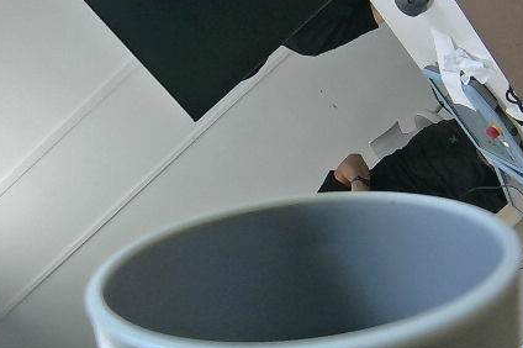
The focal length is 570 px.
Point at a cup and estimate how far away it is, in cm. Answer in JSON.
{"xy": [326, 293], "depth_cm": 14.7}
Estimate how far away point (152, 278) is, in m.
0.13
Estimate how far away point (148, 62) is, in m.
0.71
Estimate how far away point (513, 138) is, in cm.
122.8
